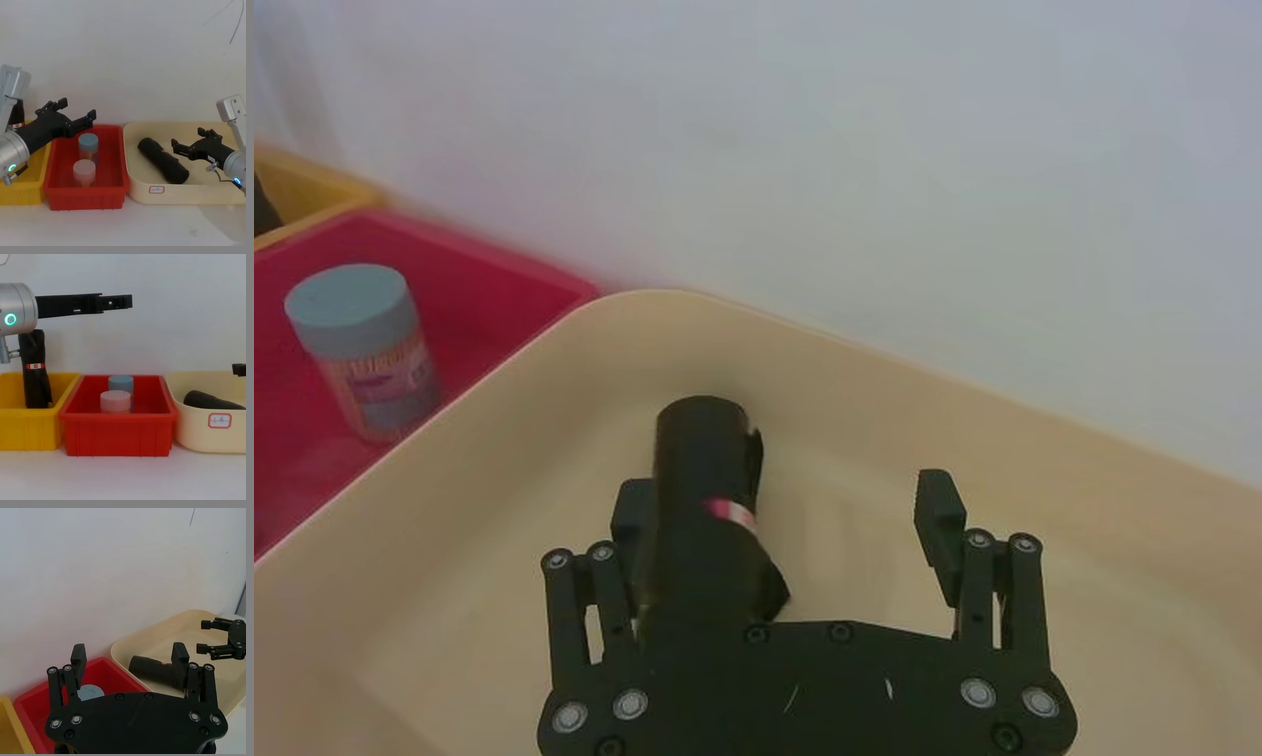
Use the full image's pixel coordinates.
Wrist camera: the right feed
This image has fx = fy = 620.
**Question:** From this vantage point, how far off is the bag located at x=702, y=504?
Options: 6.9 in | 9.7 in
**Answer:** 9.7 in

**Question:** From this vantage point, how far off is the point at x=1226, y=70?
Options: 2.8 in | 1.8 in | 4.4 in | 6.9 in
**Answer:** 6.9 in

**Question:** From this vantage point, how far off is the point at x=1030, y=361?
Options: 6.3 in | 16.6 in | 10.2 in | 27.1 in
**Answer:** 10.2 in

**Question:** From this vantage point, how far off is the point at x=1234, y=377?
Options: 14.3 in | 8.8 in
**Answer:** 8.8 in

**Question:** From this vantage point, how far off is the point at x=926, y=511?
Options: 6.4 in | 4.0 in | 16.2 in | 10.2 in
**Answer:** 6.4 in

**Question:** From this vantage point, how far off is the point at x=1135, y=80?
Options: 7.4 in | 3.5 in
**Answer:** 7.4 in

